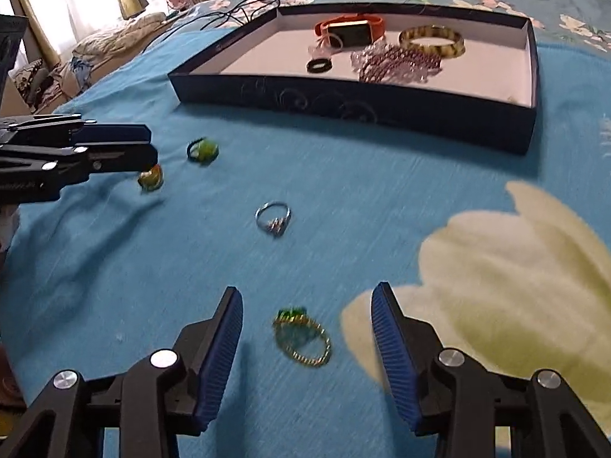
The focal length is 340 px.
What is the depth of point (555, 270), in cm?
11.7
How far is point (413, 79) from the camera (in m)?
0.237
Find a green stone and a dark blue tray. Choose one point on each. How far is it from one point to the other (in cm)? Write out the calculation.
Green stone: pixel (302, 336), depth ≈ 12.9 cm
Dark blue tray: pixel (358, 114), depth ≈ 21.1 cm
Difference across the image ≈ 11.6 cm
Depth difference = 21.1 - 12.9 = 8.2 cm
Distance = √(difference across the image² + depth difference²) = √(11.6² + 8.2²) = 14.2 cm
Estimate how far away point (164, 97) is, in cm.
33.0
